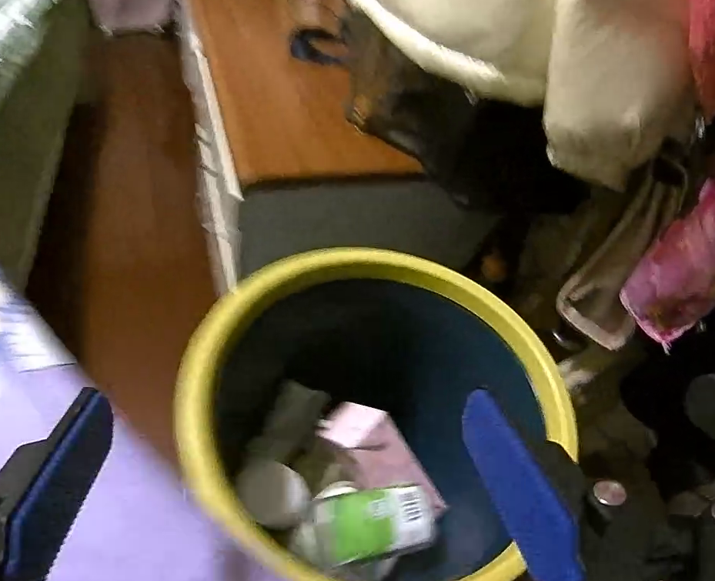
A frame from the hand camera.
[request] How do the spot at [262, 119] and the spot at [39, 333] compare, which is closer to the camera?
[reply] the spot at [39, 333]
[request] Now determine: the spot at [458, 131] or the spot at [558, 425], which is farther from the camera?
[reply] the spot at [458, 131]
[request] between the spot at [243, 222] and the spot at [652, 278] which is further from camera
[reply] the spot at [243, 222]
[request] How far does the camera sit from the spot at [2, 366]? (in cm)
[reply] 16.2 cm
